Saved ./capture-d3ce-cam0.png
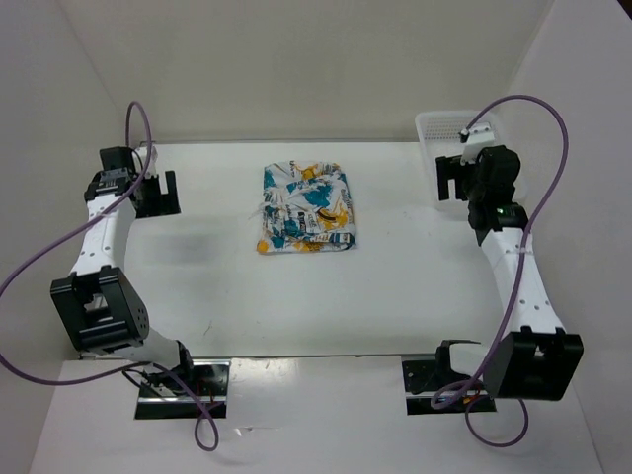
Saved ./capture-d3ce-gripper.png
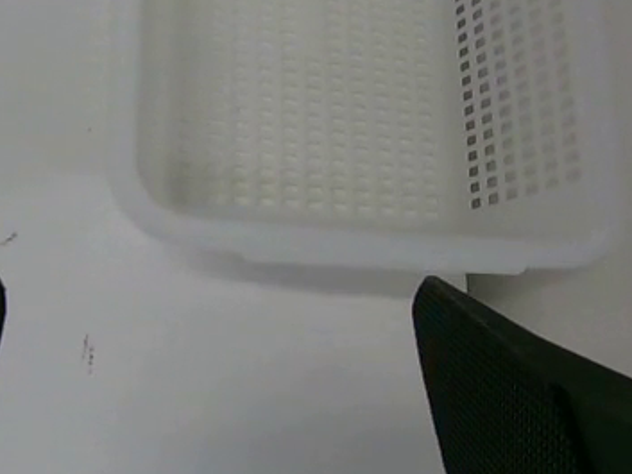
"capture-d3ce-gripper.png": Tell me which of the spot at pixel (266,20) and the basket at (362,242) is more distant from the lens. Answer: the spot at pixel (266,20)
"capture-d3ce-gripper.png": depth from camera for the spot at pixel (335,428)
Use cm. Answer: about 40.9 centimeters
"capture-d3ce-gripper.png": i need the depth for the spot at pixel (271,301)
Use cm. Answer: about 41.1 centimeters
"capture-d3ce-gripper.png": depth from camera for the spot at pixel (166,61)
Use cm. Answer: about 41.3 centimeters
